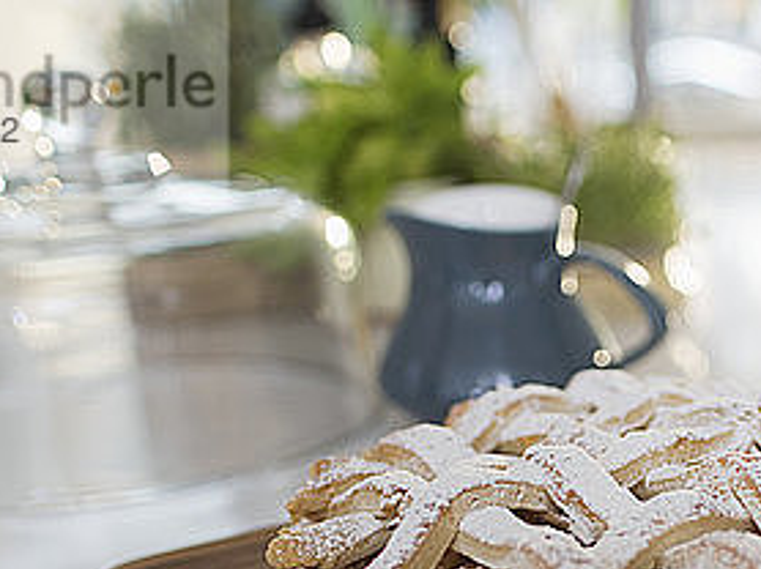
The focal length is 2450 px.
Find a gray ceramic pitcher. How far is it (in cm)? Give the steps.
Pixel: (494, 299)
Edge pixels: (401, 318), (630, 277)
Apparent span = sqrt((630 - 401)^2 + (318 - 277)^2) = 233 px
True span ≈ 9.8 cm
Depth = focal length * true span / apparent span = 2450 * 9.8 / 233 = 103.0 cm
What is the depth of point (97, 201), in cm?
103.7
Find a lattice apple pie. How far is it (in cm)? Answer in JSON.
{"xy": [663, 564], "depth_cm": 78.3}
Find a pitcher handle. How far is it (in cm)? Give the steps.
Pixel: (630, 285)
Edge pixels: (595, 244), (658, 343)
Apparent span = sqrt((658 - 595)^2 + (343 - 244)^2) = 117 px
True span ≈ 5.0 cm
Depth = focal length * true span / apparent span = 2450 * 5.0 / 117 = 104.7 cm
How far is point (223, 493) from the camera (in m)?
1.013
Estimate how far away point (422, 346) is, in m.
1.041
